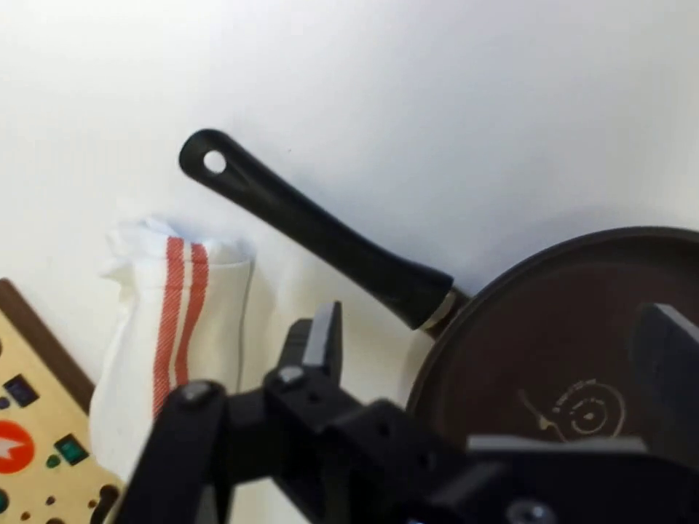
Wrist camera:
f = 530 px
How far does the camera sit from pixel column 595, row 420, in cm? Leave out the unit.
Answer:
41.0
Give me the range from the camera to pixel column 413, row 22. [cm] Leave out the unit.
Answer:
36.6
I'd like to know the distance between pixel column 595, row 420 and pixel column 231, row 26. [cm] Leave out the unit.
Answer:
39.9
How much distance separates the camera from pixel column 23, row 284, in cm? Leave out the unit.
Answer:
40.7
